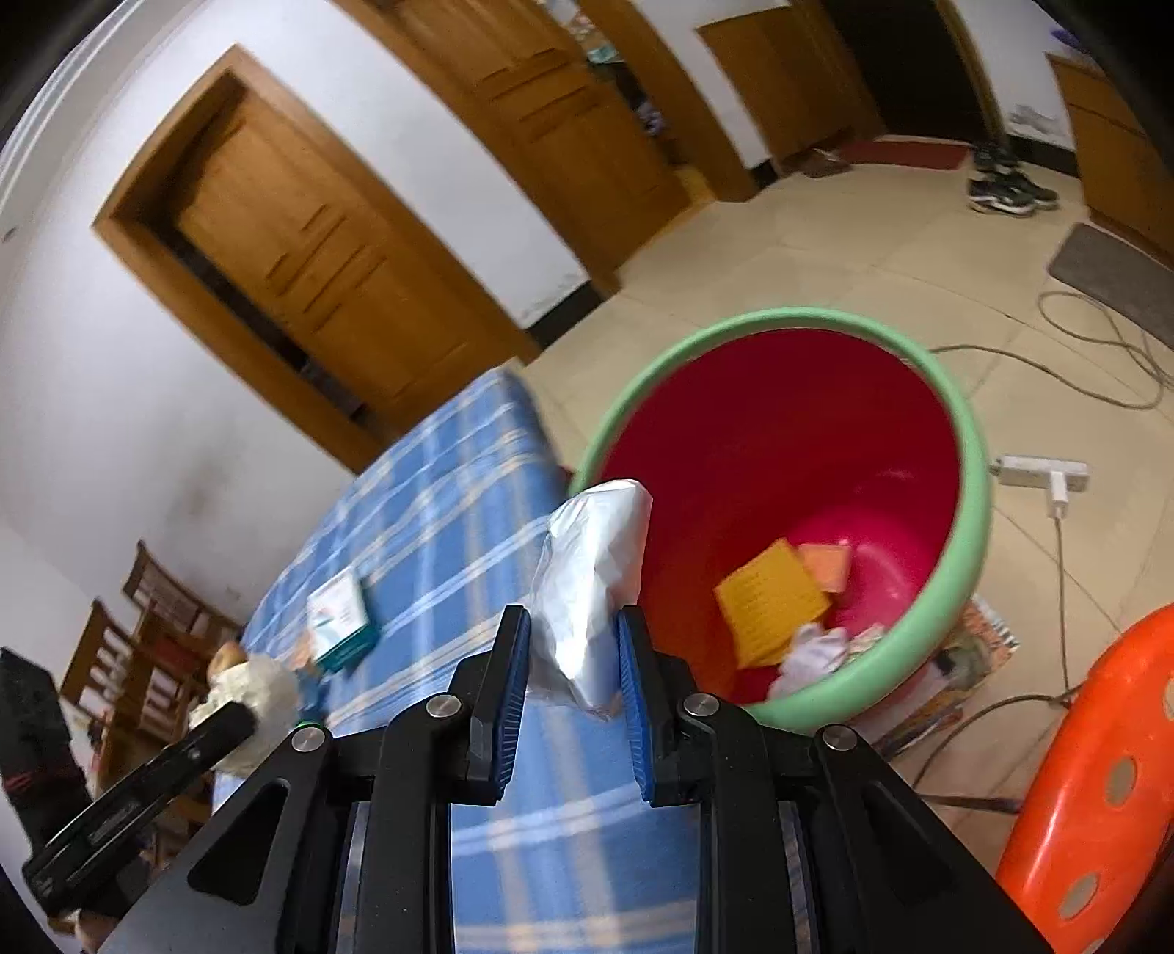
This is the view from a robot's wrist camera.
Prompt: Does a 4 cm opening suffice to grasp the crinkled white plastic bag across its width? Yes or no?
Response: Yes.

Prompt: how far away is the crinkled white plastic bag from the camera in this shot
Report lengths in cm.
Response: Looks like 11.5 cm.

